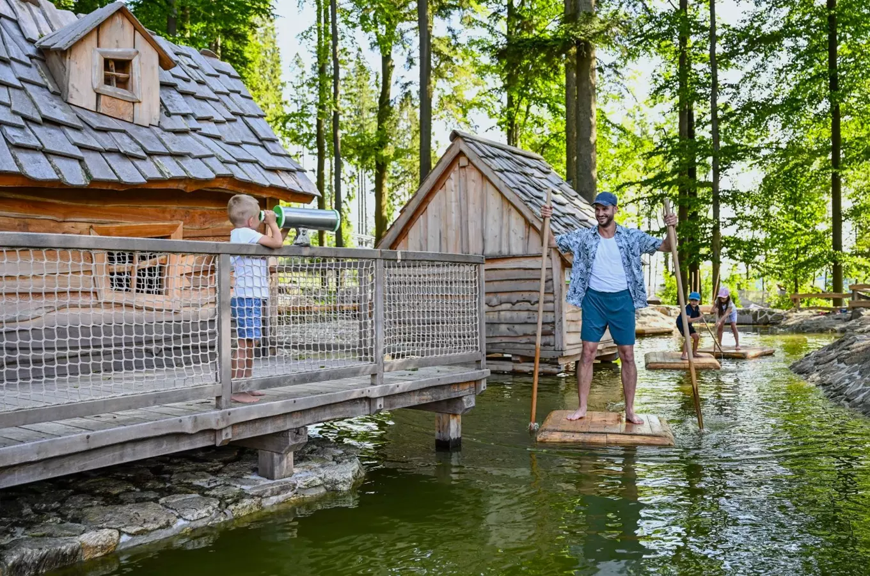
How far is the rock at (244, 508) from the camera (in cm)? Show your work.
Opposite edges: (226, 509), (260, 498)
Physical size ≈ 28.6 cm
Size in the image = √((260 - 226)² + (509 - 498)²) = 36 px
Focal length ≈ 730 px
Distance from the camera = focal length · physical size / size in the image = 730 · 28.6 / 36 = 579.9 cm
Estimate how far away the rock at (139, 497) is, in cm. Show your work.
Opposite edges: (118, 497), (159, 495)
Physical size ≈ 32.7 cm
Size in the image = √((159 - 118)² + (497 - 495)²) = 41 px
Distance from the camera = focal length · physical size / size in the image = 730 · 32.7 / 41 = 582.2 cm
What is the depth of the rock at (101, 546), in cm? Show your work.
Opposite edges: (80, 548), (120, 536)
Physical size ≈ 27.5 cm
Size in the image = √((120 - 80)² + (548 - 536)²) = 42 px
Distance from the camera = focal length · physical size / size in the image = 730 · 27.5 / 42 = 478.0 cm
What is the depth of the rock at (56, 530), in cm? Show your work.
Opposite edges: (28, 531), (85, 528)
Physical size ≈ 38.3 cm
Size in the image = √((85 - 28)² + (531 - 528)²) = 57 px
Distance from the camera = focal length · physical size / size in the image = 730 · 38.3 / 57 = 490.5 cm
